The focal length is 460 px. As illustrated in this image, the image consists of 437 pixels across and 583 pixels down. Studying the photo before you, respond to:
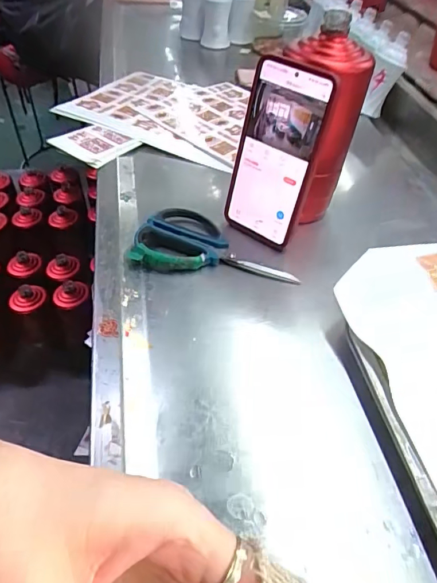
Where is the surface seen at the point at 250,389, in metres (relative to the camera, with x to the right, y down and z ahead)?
(0.025, 0.075, 0.348)

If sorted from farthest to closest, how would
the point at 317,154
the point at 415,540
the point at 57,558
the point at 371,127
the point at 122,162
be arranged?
the point at 371,127
the point at 122,162
the point at 317,154
the point at 415,540
the point at 57,558

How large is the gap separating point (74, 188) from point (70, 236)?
183mm

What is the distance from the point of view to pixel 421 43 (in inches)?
41.09

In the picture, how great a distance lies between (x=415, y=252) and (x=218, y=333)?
8.07 inches

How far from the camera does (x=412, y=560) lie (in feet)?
0.904

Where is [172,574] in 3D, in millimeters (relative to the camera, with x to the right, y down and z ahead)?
(-16, 99, 159)

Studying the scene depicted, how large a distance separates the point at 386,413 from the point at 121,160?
43.2 cm

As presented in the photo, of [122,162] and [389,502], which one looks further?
[122,162]

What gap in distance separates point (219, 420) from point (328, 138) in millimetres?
273

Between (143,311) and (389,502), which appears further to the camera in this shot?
(143,311)

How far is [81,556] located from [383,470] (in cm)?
23.5

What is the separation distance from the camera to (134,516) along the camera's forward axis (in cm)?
15.1

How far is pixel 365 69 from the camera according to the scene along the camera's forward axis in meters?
0.423

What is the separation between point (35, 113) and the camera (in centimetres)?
185.3

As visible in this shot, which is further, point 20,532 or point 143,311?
point 143,311

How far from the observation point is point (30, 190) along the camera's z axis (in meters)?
1.273

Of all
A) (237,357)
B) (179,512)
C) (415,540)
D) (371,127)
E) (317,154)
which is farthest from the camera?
(371,127)

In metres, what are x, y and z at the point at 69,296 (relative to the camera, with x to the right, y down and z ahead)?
(-0.324, 0.011, 0.991)

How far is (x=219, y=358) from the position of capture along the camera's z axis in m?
0.371

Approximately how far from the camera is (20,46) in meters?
1.434

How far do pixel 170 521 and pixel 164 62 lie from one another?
133.0cm

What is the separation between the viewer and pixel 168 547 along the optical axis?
0.152 meters
